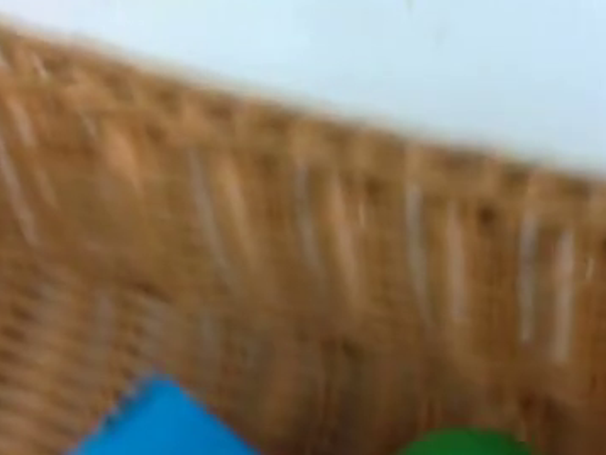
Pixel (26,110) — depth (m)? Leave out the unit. 0.236
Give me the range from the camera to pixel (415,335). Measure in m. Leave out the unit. 0.243
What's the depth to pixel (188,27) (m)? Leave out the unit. 0.324
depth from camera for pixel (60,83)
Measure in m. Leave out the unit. 0.229
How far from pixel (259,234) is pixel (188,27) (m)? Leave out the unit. 0.109
